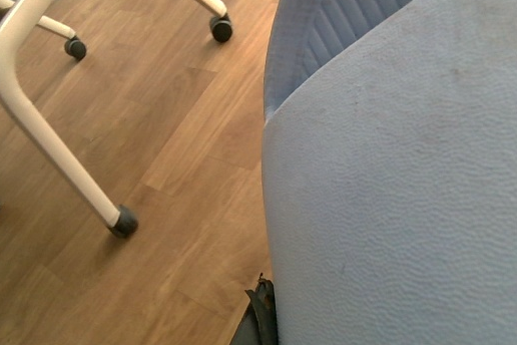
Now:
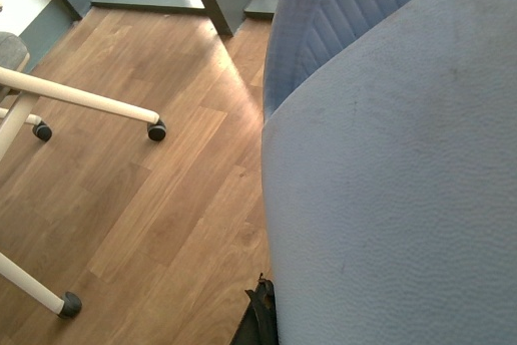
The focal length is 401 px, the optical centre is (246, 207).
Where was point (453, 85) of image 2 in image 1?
moved
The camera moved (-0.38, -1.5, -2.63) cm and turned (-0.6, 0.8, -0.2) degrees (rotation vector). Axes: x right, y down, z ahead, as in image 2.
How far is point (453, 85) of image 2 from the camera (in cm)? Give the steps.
In image 1: it moved, so can't triangulate
Depth: about 6.2 cm
